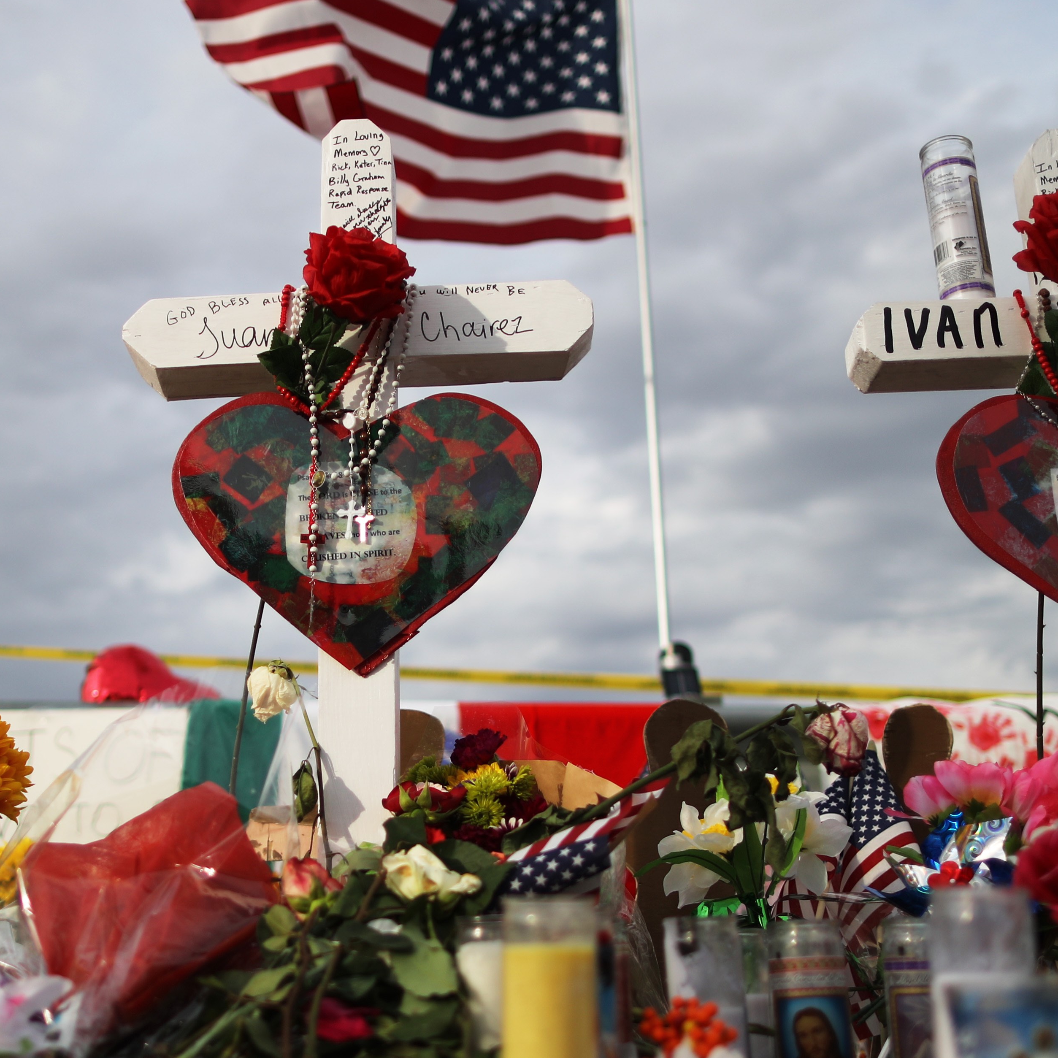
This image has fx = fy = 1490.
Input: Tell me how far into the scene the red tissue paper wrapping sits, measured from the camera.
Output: Roughly 1.05 m from the viewpoint.
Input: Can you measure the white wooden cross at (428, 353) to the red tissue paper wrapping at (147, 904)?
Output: That's roughly 0.61 m.
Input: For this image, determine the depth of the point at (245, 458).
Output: The point at (245, 458) sits about 1.39 m away.
